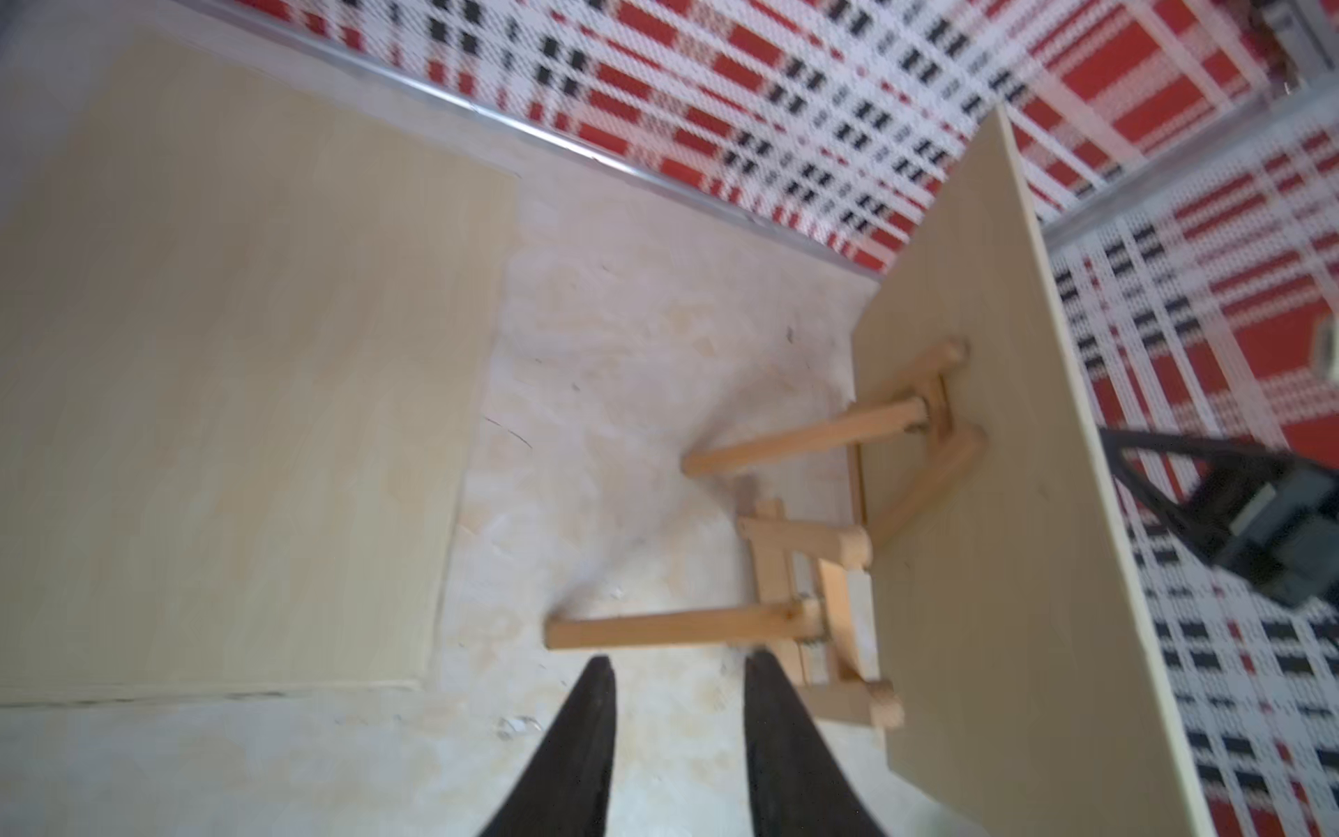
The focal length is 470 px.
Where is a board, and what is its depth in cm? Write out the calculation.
Pixel: (253, 257)
Edge pixels: (165, 694), (285, 87)
Size in the image = √((285 − 165)² + (694 − 87)²) = 619 px
Physical size ≈ 46.0 cm
Distance from the camera = focal length × physical size / size in the image = 470 × 46.0 / 619 = 34.9 cm
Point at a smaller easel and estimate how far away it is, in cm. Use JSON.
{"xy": [788, 620], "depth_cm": 26.5}
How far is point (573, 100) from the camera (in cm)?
57.0
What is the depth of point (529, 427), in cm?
43.3
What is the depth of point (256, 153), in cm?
39.9
